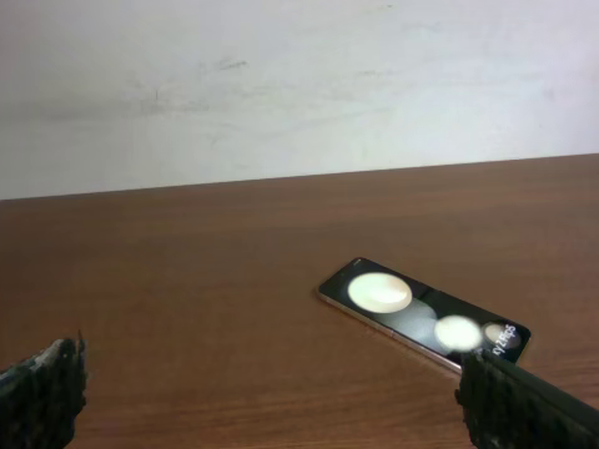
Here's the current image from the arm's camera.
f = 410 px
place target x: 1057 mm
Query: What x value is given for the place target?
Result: The place target x is 1057 mm.
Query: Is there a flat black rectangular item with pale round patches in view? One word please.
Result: Yes
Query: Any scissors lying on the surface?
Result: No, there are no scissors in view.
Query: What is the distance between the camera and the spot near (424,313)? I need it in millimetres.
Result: The range from the camera to the spot near (424,313) is 346 mm.
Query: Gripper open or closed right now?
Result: The gripper is open.
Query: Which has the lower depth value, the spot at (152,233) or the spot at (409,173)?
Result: Between the spot at (152,233) and the spot at (409,173), the one that comes first in depth is the spot at (152,233).
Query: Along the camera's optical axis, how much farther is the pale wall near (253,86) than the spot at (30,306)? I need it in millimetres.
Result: From the camera, the pale wall near (253,86) is more distant than the spot at (30,306) by 172 mm.
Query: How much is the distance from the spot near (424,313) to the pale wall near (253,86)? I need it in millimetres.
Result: The direct distance between the spot near (424,313) and the pale wall near (253,86) works out to 377 mm.
